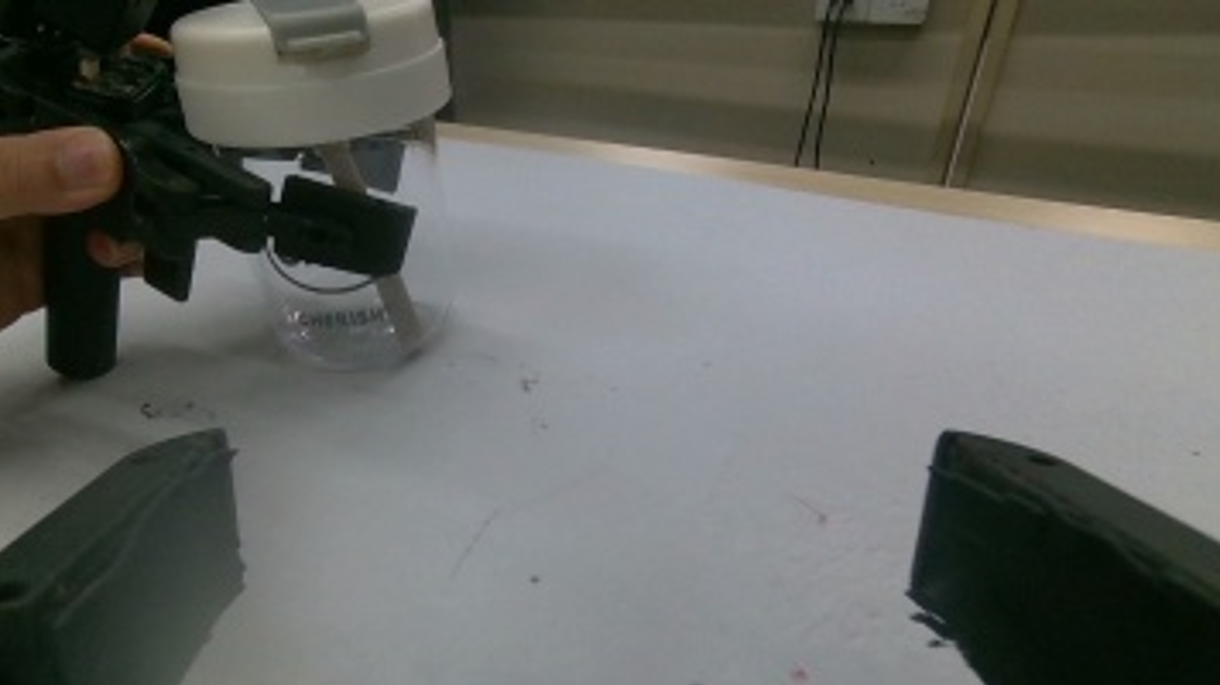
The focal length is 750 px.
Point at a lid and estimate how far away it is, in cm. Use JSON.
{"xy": [327, 77], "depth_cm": 20.2}
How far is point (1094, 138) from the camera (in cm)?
115.1
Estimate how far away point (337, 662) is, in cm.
16.7
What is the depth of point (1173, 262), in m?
0.296
